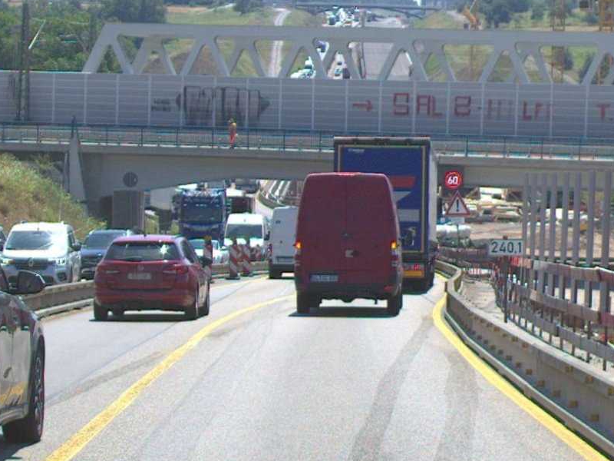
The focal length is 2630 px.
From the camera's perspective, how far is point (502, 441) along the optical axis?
1960 cm

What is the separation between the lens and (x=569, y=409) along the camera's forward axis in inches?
899

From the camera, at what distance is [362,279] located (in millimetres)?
48127

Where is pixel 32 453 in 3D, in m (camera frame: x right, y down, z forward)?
(-1.88, 1.52, 18.01)

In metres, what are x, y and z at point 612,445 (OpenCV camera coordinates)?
(2.24, 1.56, 19.26)

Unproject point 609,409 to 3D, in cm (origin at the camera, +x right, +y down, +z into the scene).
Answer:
(231, 136, 2005)

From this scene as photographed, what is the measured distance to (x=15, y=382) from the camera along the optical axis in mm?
16253

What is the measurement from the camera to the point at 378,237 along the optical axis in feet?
158

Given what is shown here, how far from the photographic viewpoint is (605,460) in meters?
18.0

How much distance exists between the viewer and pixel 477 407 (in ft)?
77.0

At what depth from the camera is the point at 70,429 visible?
20436mm

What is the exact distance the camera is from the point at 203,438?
19.5m
